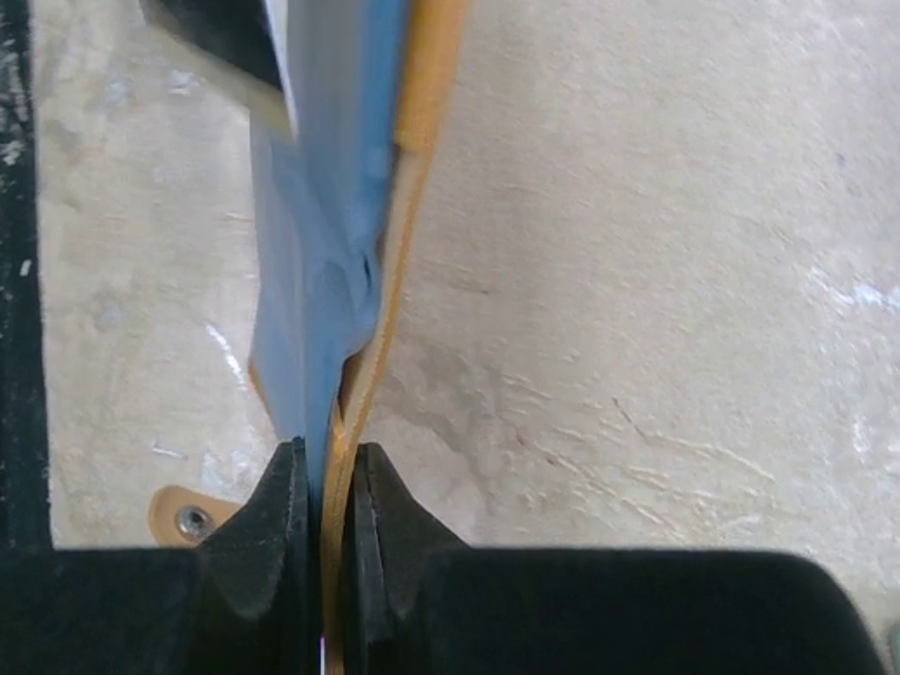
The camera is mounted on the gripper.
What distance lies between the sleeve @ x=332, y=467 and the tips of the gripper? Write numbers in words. Thirty millimetres
